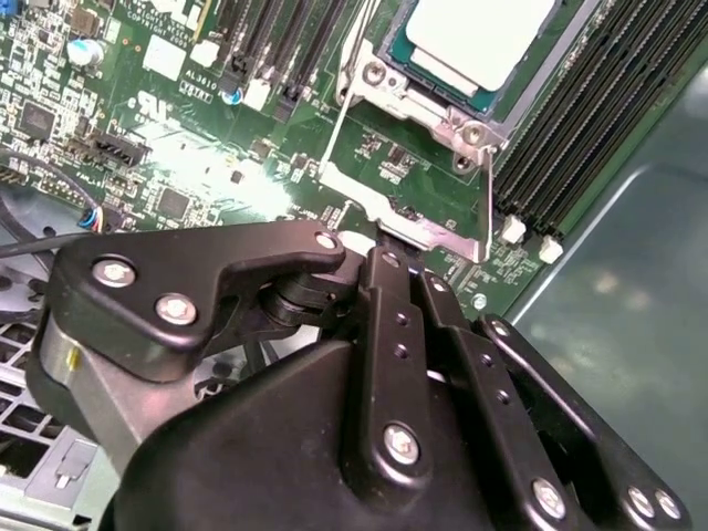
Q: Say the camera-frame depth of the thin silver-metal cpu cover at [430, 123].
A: Along the camera's viewing axis, the thin silver-metal cpu cover at [430, 123] is 17.3cm out.
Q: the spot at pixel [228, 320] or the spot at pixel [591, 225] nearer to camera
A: Measured from the camera, the closer of the spot at pixel [228, 320] and the spot at pixel [591, 225] is the spot at pixel [228, 320].
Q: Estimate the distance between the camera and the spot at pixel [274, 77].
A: From the lens, the spot at pixel [274, 77] is about 15.9cm away.
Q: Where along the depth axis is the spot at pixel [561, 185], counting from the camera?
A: Measured from the camera, the spot at pixel [561, 185] is 18.7cm away.
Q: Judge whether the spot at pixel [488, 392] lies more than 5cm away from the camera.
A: Yes.
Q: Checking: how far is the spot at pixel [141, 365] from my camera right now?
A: The spot at pixel [141, 365] lies at roughly 6.7cm from the camera.
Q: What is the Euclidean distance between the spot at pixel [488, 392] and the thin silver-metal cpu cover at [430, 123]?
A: The distance from the spot at pixel [488, 392] to the thin silver-metal cpu cover at [430, 123] is 12.0cm.
